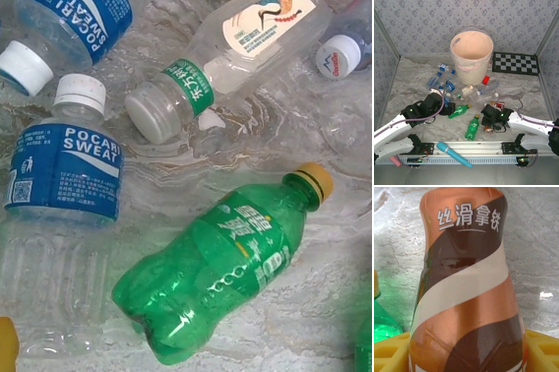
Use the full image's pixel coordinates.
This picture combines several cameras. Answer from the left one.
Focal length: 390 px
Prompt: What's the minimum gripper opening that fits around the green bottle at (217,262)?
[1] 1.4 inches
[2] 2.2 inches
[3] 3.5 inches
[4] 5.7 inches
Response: 2

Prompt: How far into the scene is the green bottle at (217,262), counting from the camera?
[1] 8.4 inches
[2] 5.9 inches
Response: 1

